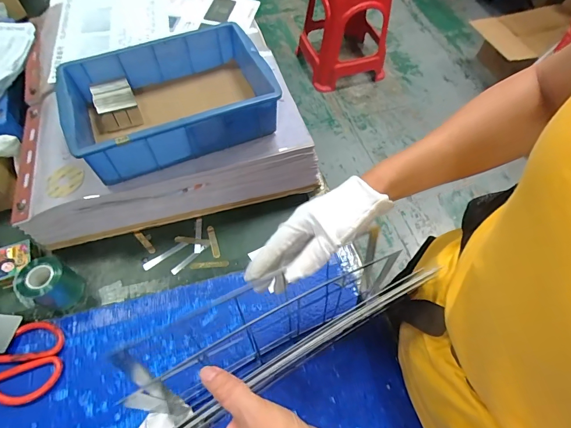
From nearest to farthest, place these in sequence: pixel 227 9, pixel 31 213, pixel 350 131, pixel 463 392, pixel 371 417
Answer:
pixel 463 392, pixel 371 417, pixel 31 213, pixel 227 9, pixel 350 131

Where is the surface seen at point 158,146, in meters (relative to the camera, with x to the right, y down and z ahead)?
(-0.175, -0.092, 0.481)

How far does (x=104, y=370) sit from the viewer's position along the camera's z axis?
18.70 inches

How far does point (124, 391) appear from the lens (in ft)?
1.513

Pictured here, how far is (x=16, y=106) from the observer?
25.42 inches

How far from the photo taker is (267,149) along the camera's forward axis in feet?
1.768

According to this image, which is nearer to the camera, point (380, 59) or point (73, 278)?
point (73, 278)

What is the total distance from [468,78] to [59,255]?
198.2cm

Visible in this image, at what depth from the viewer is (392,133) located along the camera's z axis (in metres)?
1.703

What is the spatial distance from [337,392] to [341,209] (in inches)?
10.64

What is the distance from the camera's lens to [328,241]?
1.127ft

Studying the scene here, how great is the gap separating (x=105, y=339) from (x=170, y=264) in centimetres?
13.6

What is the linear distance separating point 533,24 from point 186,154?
1.975m

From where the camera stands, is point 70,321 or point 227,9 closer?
point 70,321

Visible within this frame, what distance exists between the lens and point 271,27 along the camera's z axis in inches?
78.97

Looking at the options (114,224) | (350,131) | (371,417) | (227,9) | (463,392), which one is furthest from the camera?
(350,131)

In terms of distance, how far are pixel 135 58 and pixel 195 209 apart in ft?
0.842

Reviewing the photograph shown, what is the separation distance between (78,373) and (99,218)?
217 mm

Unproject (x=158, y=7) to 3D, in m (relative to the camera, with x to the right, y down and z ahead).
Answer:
(-0.262, -0.428, 0.726)

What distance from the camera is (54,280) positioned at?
489mm

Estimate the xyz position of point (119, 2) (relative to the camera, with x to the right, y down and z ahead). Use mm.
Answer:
(-341, -435, 720)

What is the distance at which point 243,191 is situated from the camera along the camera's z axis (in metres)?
0.582

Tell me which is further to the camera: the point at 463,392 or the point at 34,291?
the point at 34,291
